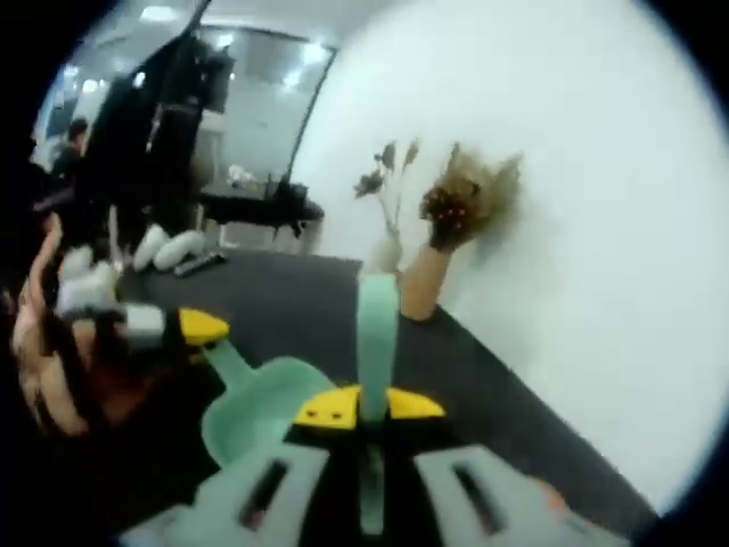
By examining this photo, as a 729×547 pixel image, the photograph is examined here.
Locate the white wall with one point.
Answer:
[592,229]

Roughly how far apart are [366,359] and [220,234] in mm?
2136

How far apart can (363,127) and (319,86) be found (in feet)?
4.685

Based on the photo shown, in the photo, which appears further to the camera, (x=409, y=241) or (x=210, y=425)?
(x=409, y=241)

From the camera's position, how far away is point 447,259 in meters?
0.411

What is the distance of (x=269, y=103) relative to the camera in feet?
5.230

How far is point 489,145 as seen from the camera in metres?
0.441

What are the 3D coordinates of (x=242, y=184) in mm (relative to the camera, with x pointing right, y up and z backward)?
(-749, 518, -1136)

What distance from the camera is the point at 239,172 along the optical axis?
1142 millimetres

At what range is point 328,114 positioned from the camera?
1.375 meters

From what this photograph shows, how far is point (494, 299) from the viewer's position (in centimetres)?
43.7

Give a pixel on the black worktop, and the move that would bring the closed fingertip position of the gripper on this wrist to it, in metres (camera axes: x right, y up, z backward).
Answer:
(342, 308), offset (-0.067, -0.001, -0.282)

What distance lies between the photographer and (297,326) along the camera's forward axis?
32.4cm

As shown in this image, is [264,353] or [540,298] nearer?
[264,353]

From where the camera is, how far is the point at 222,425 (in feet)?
0.428

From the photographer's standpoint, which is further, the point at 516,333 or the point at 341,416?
the point at 516,333

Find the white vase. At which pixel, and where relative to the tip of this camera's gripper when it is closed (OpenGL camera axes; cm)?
[386, 253], offset (1.4, 10.0, -36.3)

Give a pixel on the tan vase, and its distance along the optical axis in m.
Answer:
(418, 285), 0.426 m

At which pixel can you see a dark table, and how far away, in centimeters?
(256, 212), 103.8 centimeters

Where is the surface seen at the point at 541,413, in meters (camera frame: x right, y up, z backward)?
(0.282, -0.233, -0.280)

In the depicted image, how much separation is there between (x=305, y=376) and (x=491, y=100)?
666 mm

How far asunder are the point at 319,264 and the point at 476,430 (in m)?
0.458
